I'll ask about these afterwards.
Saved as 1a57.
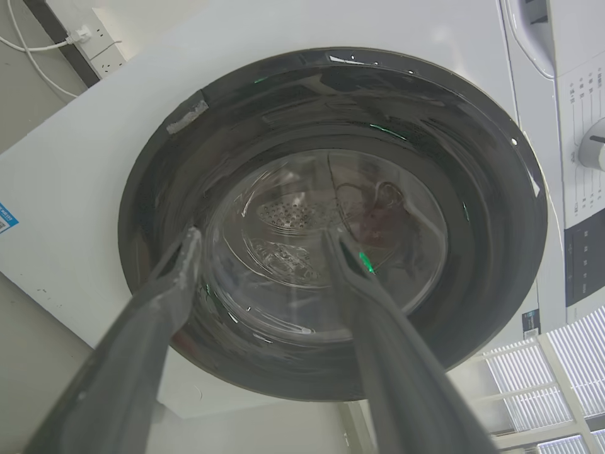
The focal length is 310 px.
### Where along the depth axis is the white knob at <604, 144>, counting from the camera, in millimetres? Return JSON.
{"result_mm": 351}

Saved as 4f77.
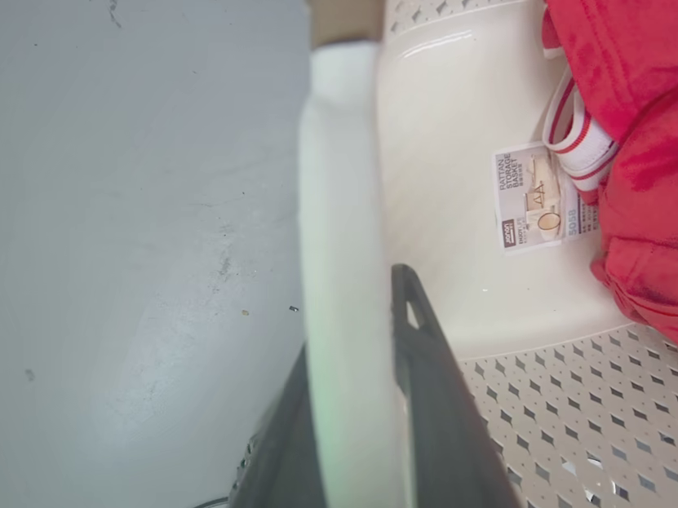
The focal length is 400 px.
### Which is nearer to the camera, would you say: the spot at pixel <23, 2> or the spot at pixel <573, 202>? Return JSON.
{"result": "spot at pixel <573, 202>"}

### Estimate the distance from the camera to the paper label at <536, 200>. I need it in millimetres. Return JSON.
{"result_mm": 224}

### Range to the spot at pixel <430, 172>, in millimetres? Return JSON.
{"result_mm": 224}

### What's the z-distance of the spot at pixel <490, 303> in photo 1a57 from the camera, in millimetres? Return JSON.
{"result_mm": 413}

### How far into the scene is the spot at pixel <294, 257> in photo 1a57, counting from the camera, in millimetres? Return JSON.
{"result_mm": 484}

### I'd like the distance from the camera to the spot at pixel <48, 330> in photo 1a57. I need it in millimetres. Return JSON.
{"result_mm": 497}

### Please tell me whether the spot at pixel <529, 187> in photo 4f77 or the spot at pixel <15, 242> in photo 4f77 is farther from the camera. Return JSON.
{"result": "spot at pixel <15, 242> in photo 4f77"}

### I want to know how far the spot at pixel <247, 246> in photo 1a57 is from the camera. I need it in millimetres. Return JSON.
{"result_mm": 452}

